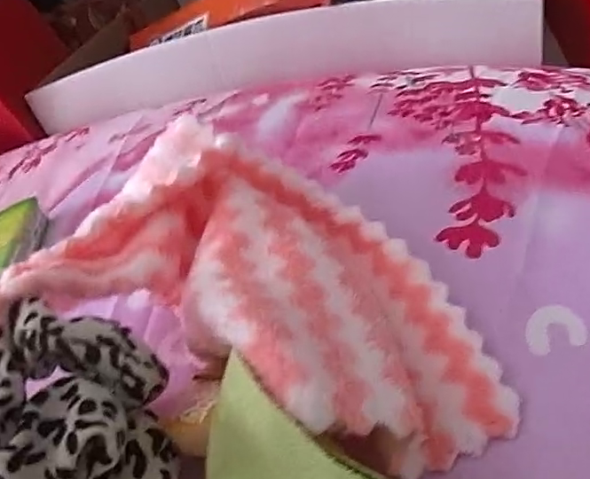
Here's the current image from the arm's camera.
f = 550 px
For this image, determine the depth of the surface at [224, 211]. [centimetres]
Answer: 17.9 centimetres
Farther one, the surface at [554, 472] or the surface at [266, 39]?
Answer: The surface at [266, 39]
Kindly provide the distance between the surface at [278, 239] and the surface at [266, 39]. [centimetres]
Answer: 24.5 centimetres
